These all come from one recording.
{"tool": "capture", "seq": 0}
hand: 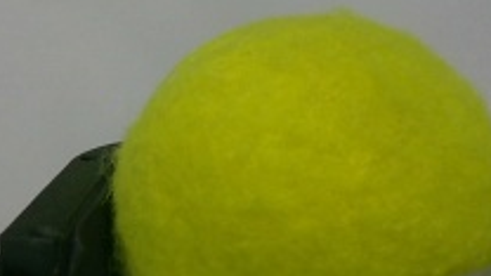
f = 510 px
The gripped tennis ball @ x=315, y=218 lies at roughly 2.6 inches from the camera.
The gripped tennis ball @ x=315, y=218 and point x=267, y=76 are 0.8 inches apart.
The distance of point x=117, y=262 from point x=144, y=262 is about 0.4 inches.
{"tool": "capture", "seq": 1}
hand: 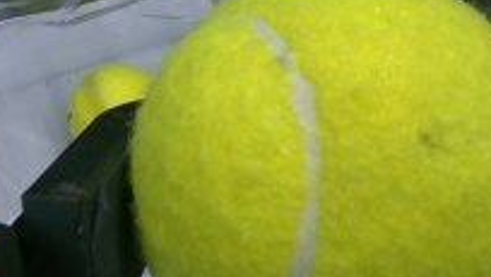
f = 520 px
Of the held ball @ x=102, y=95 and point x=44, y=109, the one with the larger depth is point x=44, y=109.
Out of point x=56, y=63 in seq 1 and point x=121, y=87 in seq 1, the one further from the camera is point x=56, y=63 in seq 1.
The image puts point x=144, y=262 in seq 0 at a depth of 3.0 inches.
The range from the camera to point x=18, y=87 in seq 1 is 16.1 inches.
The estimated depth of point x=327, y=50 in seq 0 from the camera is 3.0 inches.
